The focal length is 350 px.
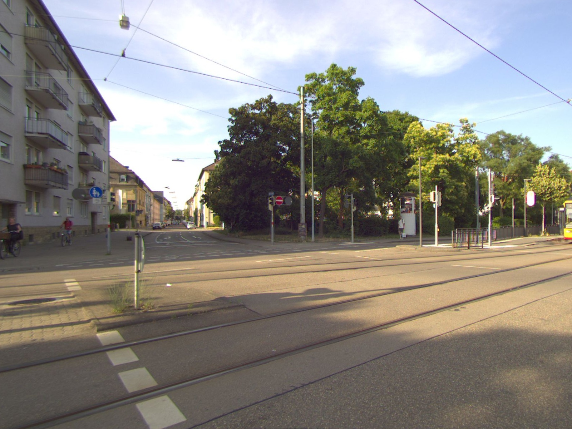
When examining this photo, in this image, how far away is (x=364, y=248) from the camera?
55.3 feet

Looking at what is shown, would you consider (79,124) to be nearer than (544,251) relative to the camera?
No

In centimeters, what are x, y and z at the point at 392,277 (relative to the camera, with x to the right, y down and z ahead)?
(264, 150, 862)

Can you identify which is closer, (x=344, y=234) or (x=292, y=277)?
(x=292, y=277)

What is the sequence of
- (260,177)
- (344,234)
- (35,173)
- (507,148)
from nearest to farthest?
1. (35,173)
2. (344,234)
3. (260,177)
4. (507,148)

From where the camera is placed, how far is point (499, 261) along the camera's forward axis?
11927 millimetres

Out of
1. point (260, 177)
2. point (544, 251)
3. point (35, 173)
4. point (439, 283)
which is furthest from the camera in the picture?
point (260, 177)

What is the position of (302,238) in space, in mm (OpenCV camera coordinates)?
(1158, 1614, 24780)

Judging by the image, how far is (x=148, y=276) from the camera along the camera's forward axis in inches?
364

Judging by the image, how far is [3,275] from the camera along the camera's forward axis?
399 inches

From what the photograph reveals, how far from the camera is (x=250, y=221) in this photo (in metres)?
36.2

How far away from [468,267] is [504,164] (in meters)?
44.8

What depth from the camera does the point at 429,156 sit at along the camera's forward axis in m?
36.7

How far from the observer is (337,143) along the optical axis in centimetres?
2431

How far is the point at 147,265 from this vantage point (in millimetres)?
11915

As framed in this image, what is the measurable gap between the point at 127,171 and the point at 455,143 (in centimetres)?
6915

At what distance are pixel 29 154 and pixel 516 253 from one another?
29.3 metres

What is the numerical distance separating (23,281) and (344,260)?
30.3 ft

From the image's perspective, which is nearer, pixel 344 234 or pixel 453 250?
pixel 453 250

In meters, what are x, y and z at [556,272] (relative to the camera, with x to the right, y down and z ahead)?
(7.31, 1.52, 9.30)

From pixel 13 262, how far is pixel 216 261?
8058 millimetres

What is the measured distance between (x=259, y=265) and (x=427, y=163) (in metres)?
30.5

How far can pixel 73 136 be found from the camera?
3421 centimetres
